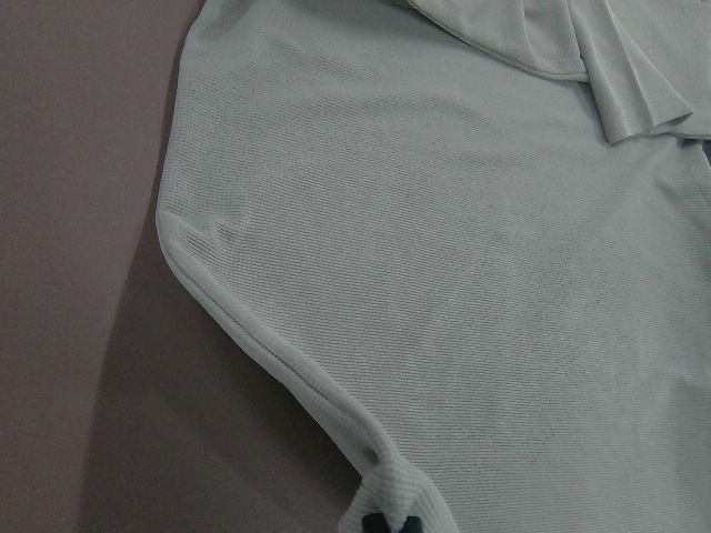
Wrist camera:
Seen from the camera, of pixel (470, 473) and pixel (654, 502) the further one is pixel (654, 502).
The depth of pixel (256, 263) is 29.5 cm.
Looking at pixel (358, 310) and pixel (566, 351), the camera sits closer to pixel (358, 310).
